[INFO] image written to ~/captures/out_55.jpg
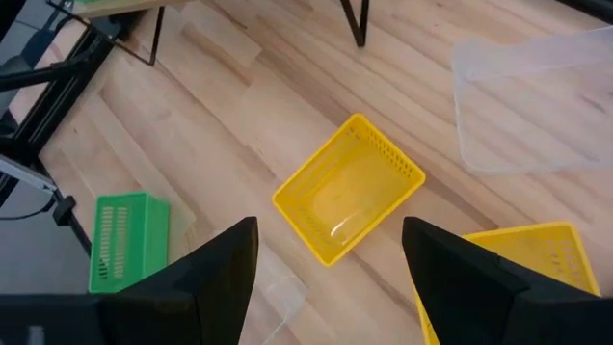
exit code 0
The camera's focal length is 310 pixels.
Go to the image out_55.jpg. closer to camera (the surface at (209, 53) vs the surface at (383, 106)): The surface at (383, 106).
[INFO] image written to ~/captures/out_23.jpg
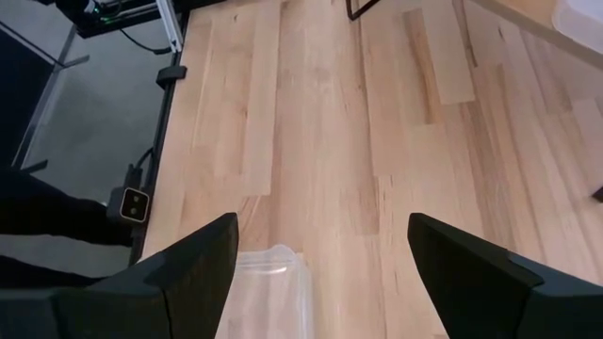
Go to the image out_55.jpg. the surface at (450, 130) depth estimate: 38.8 cm.
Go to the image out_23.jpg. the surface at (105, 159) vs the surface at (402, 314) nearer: The surface at (402, 314).
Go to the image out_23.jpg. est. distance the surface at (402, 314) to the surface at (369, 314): 3.4 cm.
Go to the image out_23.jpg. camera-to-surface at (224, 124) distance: 48.5 cm.
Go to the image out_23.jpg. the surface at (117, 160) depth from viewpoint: 164.3 cm.
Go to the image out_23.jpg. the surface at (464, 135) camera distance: 37.4 cm.
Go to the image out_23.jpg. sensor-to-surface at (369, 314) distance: 33.0 cm.
